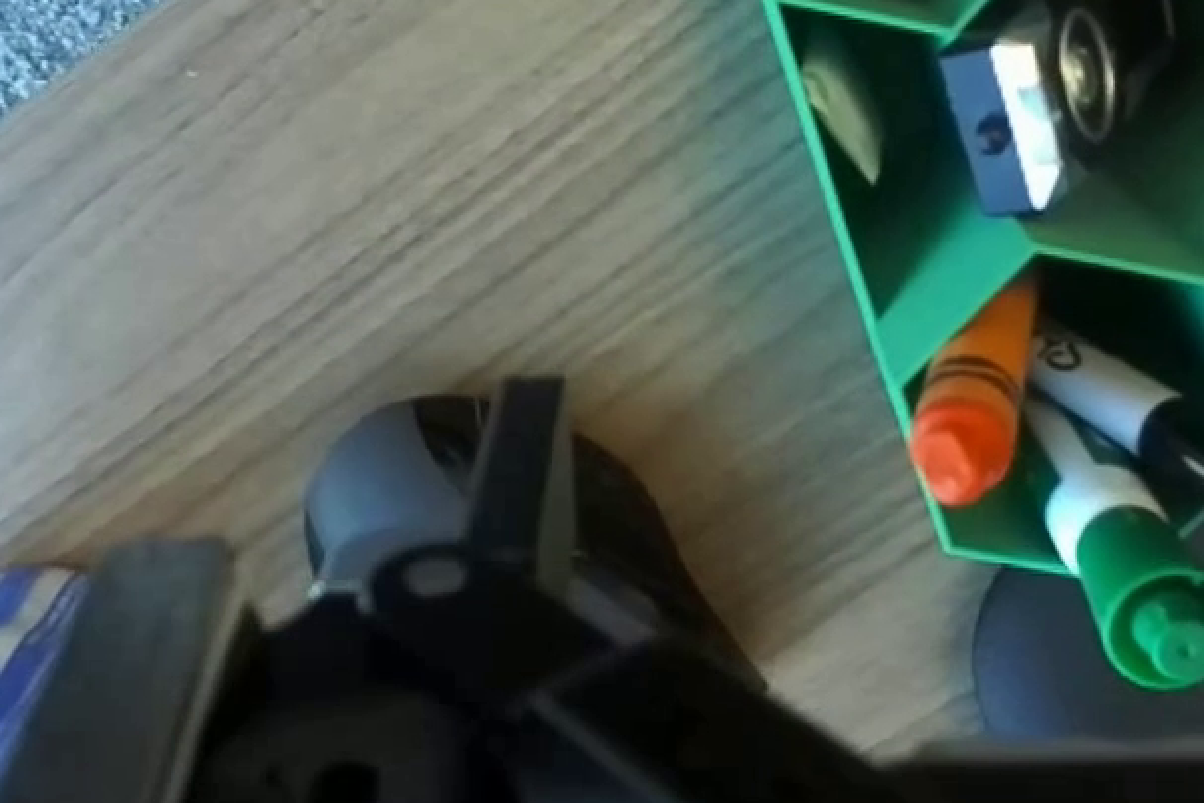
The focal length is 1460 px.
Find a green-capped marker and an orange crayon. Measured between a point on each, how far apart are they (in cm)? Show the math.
Green-capped marker: at (1165, 615), depth: about 19.4 cm
Orange crayon: at (962, 440), depth: about 19.5 cm
Gap across the image: about 3.6 cm
Depth gap = 19.5 - 19.4 = 0.1 cm
Straight-line distance = sqrt(gap across the image^2 + depth gap^2) = sqrt(3.6^2 + 0.1^2) = 3.6 cm
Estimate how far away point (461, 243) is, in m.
0.301
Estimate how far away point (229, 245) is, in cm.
30.1
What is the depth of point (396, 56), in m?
0.289
